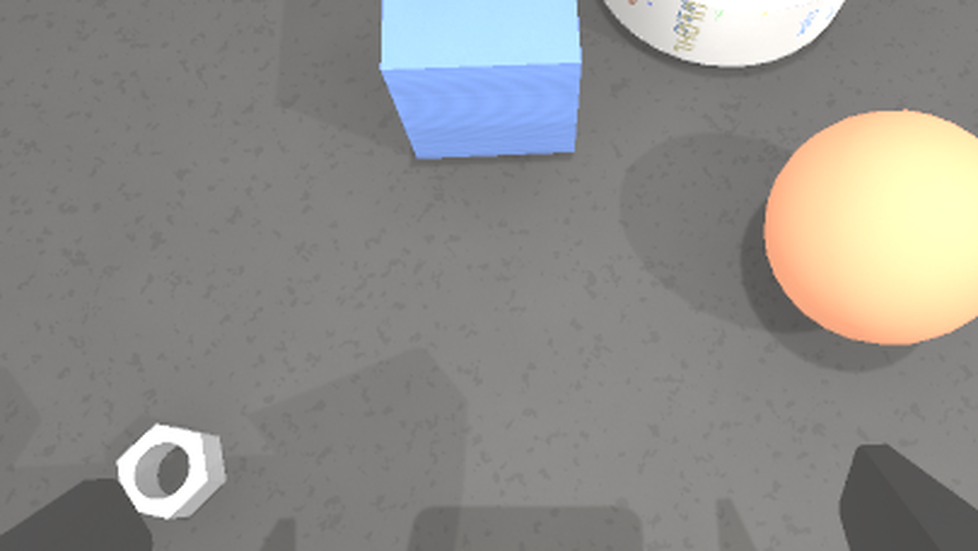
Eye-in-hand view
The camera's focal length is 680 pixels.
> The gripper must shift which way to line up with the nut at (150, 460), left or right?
For the nut at (150, 460), it's left.
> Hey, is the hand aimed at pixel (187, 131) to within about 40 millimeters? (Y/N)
N.
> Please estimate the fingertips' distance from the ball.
Approximately 97 millimeters.
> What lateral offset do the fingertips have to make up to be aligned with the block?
Roughly 7 millimeters left for the block.
